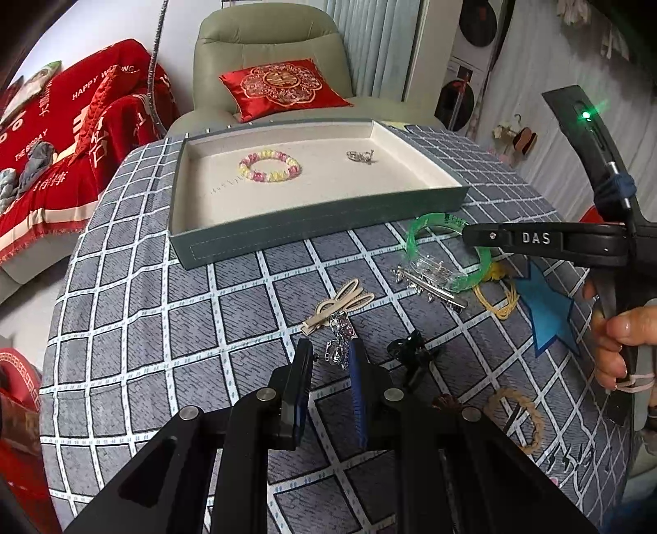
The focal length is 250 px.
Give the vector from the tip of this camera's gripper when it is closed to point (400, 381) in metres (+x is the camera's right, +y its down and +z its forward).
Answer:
(0.041, 0.025, 0.007)

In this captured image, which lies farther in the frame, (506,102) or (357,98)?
(506,102)

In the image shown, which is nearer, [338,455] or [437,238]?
[338,455]

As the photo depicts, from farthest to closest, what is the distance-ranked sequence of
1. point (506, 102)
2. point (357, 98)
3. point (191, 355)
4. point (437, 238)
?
point (506, 102) > point (357, 98) > point (437, 238) > point (191, 355)

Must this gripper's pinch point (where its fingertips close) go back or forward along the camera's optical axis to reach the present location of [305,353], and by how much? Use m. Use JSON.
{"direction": "back", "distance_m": 0.029}

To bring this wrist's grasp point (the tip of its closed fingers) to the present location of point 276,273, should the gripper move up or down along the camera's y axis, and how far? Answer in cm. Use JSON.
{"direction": "up", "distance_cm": 4.0}

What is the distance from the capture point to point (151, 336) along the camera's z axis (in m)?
0.13

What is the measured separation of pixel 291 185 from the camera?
24.3 centimetres

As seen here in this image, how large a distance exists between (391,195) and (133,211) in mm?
263

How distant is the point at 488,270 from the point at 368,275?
4.55 inches

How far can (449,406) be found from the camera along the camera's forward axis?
4.80 inches

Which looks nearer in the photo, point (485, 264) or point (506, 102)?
point (485, 264)

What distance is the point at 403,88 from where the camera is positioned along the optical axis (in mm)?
948

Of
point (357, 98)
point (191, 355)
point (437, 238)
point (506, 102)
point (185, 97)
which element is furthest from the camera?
point (506, 102)

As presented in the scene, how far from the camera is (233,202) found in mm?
219

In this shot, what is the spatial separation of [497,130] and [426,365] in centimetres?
235.5

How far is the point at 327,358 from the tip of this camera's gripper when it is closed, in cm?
1.6

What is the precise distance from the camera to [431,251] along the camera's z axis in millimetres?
210

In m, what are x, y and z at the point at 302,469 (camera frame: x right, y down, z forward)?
(-0.015, 0.096, 0.102)

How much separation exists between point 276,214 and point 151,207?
0.17m

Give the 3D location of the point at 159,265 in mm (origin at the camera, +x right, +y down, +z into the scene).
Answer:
(-138, -12, 170)

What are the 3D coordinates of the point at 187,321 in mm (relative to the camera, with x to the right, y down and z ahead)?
(-95, 27, 146)

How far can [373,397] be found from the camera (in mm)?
76

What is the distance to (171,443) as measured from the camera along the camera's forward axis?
0.05m

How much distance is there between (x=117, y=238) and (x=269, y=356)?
0.20 m

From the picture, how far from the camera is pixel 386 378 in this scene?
8.7 centimetres

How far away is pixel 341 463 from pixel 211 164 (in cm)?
32.4
